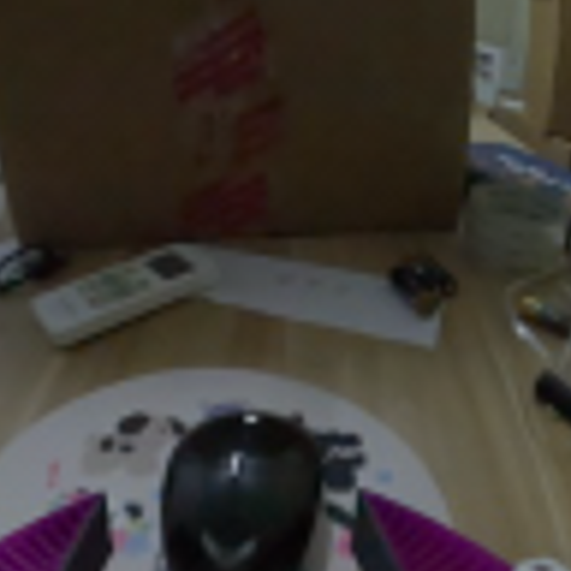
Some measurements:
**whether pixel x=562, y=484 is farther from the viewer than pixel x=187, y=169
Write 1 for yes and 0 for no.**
0

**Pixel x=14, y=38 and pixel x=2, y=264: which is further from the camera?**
pixel x=2, y=264

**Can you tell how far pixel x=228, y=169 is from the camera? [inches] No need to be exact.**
17

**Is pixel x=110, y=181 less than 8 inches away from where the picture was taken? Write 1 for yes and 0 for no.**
0

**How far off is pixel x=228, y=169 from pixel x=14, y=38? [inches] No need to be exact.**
8

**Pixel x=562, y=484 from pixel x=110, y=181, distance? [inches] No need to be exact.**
16

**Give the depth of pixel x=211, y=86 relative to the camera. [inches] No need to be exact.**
15

